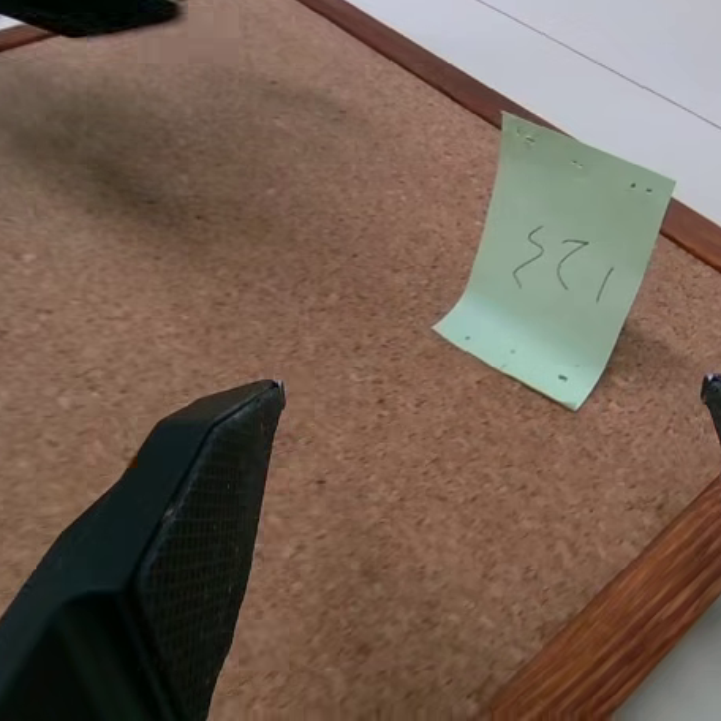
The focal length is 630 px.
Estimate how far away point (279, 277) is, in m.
0.206
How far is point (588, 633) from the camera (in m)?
0.137
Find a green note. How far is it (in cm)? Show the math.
Pixel: (576, 214)
Opposite edges: (506, 373), (592, 147)
Size in pixels = sqrt((592 - 506)^2 + (373 - 147)^2) = 242 px
True size ≈ 6.7 cm
Distance from the camera = focal length * true size / size in pixels = 630 * 6.7 / 242 = 17.4 cm
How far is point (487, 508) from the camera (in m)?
0.157
